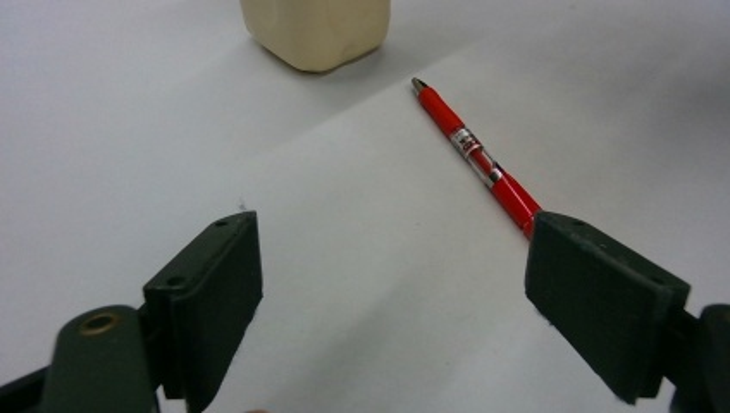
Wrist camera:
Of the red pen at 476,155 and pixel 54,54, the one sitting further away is pixel 54,54.
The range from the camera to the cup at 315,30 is 8.7 inches.
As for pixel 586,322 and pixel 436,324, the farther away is pixel 436,324.
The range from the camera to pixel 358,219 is 7.4 inches.
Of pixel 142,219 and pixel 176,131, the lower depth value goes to pixel 142,219.
